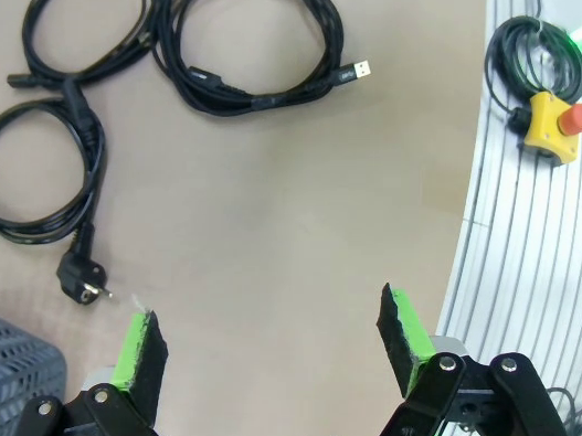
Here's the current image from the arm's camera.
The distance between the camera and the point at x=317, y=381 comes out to three hundred eighteen millimetres.
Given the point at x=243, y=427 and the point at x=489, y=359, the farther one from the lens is the point at x=489, y=359.
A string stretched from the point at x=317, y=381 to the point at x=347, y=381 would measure twenty-five millimetres.
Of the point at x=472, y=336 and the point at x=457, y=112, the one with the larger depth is the point at x=472, y=336.
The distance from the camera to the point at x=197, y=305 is three hundred nineteen millimetres.
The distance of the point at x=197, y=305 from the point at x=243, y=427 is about one hundred fifteen millimetres.
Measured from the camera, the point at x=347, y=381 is three hundred nineteen millimetres away.
